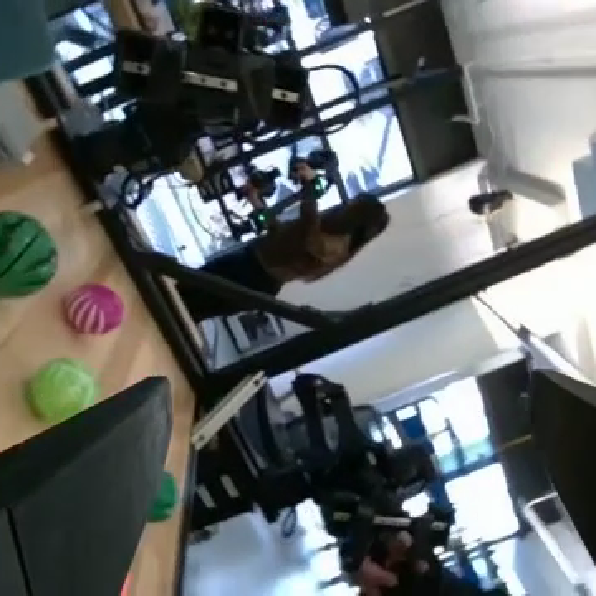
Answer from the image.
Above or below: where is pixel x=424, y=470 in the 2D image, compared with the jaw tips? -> below
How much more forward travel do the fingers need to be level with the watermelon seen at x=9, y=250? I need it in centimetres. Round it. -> about 26 cm
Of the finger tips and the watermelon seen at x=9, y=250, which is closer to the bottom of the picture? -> the finger tips
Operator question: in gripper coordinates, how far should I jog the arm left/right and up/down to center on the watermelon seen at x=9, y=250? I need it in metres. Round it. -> 0.21 m to the left; 0.04 m down
